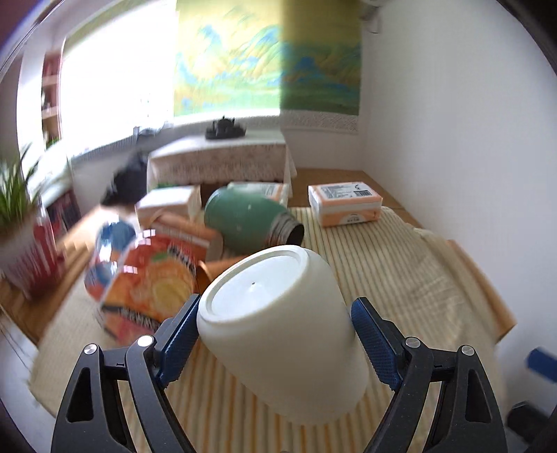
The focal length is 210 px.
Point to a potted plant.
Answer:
[21, 240]

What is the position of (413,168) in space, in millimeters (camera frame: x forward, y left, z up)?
(1003, -755, 391)

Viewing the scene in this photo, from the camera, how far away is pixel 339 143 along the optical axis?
5.165 ft

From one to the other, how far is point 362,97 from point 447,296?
5.566 ft

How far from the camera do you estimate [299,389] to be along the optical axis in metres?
0.084

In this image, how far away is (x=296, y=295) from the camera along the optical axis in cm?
7.8

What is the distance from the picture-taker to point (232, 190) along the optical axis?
0.922 feet

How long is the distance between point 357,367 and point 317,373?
0.034m

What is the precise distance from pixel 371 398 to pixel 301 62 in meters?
1.782

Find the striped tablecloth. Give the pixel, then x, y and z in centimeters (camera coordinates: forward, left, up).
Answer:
(390, 275), at (25.0, -14.3, -4.9)

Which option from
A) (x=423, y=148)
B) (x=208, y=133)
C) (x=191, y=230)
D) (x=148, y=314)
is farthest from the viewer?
(x=208, y=133)

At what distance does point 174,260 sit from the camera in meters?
0.172

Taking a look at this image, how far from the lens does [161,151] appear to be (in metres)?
0.977

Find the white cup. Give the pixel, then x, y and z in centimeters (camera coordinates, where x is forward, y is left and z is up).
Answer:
[282,338], at (7.5, -0.1, -3.8)

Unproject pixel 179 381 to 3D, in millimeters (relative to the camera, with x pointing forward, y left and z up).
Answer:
(143, 89, -127)

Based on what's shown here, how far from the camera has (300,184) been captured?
1.391m

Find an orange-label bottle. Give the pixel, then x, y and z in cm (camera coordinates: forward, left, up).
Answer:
(150,282), at (14.4, 10.2, -3.5)

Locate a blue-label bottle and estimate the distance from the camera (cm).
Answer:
(115, 237), 22.4 cm

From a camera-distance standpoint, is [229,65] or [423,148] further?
[229,65]

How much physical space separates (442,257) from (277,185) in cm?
32.5

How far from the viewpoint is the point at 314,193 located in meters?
0.361
